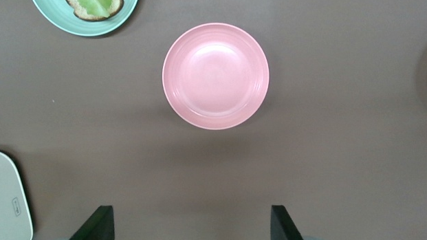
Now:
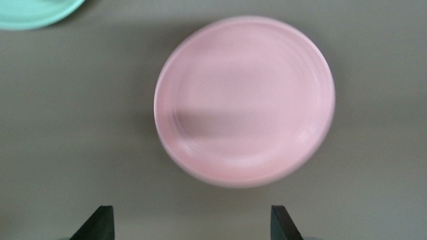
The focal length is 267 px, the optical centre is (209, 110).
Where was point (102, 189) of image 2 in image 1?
[130, 141]
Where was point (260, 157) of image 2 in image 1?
[231, 112]
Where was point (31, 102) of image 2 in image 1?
[92, 82]
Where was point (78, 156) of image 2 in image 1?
[116, 117]
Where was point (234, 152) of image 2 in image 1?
[214, 110]
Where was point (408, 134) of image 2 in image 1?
[329, 94]
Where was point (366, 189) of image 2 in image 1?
[310, 137]
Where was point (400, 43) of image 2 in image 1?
[307, 35]
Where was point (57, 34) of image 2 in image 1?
[110, 41]
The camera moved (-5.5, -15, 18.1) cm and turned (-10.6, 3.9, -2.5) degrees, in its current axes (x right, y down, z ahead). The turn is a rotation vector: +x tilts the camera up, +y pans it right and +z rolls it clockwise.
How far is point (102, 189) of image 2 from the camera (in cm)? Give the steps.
Same point in image 1: (130, 141)
Lens distortion: small
Without the rotation = (130, 141) rotated by (10.6, -3.9, 2.5) degrees = (110, 88)
Shift in y = 88 − 189 = -101 px
Pixels from centre = 88 − 110 = -22 px
Depth = (focal length × move down − pixels from centre × move ahead) ÷ shift = (267 × (-15) − (-22) × 18.1) ÷ (-101) = (-4005 − (-398.2)) ÷ (-101) = -3606.8 ÷ (-101) = 35.7 cm
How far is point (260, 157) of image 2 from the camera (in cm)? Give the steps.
Same point in image 1: (231, 112)
Lens distortion: small
Without the rotation = (231, 112) rotated by (10.6, -3.9, 2.5) degrees = (214, 63)
Shift in y = 63 − 157 = -94 px
Pixels from centre = 63 − 110 = -47 px
Depth = (focal length × move down − pixels from centre × move ahead) ÷ shift = (267 × (-15) − (-47) × 18.1) ÷ (-94) = (-4005 − (-850.7)) ÷ (-94) = -3154.3 ÷ (-94) = 33.6 cm
